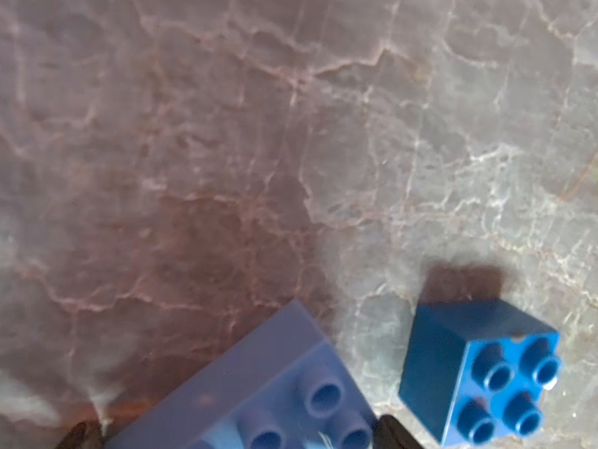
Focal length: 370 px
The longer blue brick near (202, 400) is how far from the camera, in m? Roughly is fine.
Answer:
0.09
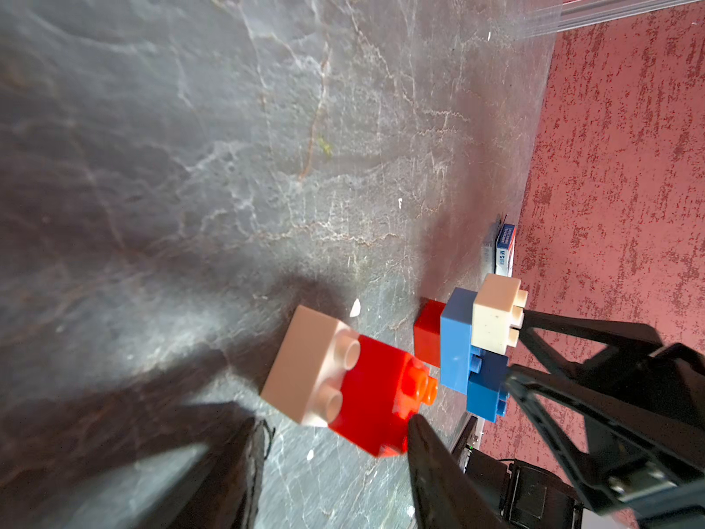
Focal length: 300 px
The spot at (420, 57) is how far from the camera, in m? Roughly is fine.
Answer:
0.15
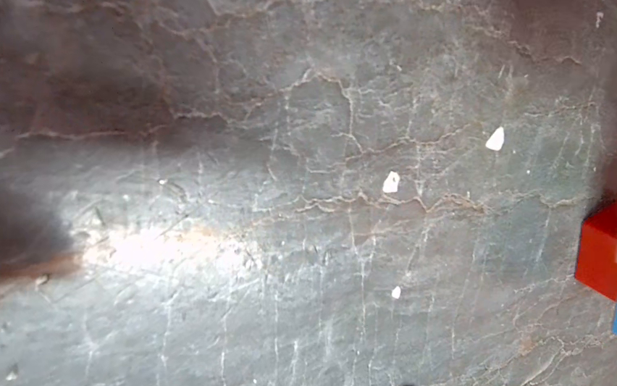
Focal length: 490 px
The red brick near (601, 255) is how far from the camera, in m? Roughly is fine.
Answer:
0.24
